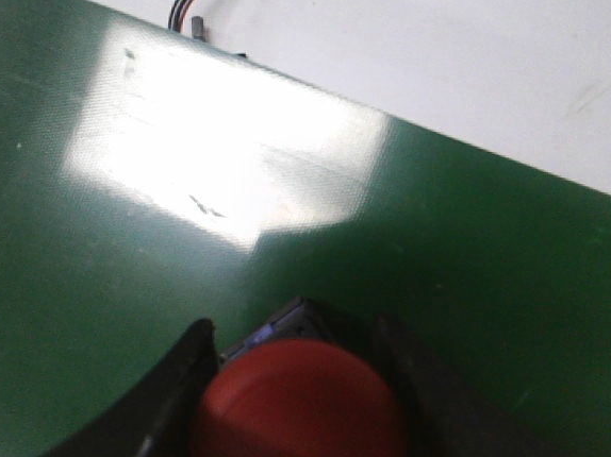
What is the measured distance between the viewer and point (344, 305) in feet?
0.537

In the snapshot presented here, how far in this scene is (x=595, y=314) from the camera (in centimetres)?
16.3

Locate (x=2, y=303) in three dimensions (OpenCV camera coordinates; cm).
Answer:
(-9.5, 2.4, 16.5)

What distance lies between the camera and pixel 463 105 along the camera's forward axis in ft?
0.781

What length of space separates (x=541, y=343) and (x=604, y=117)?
0.128 m

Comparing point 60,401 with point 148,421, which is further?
point 60,401

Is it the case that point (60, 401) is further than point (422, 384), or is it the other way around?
point (60, 401)

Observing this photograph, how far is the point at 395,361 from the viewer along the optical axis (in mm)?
95

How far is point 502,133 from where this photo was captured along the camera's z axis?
237 mm

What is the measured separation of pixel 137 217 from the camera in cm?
16.5

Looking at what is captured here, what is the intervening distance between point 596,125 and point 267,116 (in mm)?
158

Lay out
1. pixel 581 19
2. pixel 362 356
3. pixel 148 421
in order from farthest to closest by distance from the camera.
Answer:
pixel 581 19, pixel 362 356, pixel 148 421

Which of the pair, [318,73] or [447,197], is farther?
[318,73]

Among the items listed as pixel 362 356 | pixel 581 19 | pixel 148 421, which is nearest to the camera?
pixel 148 421

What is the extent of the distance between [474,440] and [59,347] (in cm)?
13.7

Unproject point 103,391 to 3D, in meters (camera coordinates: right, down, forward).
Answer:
(-0.063, 0.051, 0.163)

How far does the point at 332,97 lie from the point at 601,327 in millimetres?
108

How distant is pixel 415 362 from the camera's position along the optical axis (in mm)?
92

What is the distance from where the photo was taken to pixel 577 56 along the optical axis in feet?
0.783

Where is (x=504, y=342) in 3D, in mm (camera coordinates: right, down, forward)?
(60, 35, 163)

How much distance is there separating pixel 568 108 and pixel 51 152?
213 millimetres

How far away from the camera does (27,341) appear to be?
16.4 centimetres

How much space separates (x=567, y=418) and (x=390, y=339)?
3.69 inches
